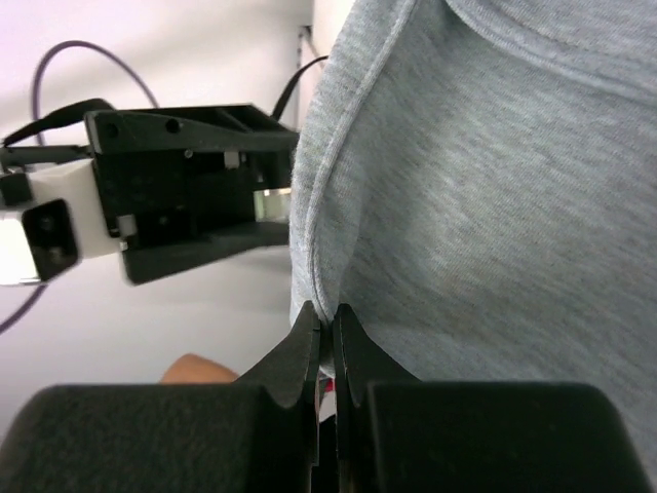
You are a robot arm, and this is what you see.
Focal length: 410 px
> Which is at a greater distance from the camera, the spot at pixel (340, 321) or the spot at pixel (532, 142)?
spot at pixel (532, 142)
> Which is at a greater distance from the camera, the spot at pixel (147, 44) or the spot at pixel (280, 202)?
spot at pixel (147, 44)
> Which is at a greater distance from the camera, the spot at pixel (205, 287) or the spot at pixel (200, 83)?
spot at pixel (205, 287)
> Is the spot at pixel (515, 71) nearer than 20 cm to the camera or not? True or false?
True.
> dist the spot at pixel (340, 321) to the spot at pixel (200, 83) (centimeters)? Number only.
84.2
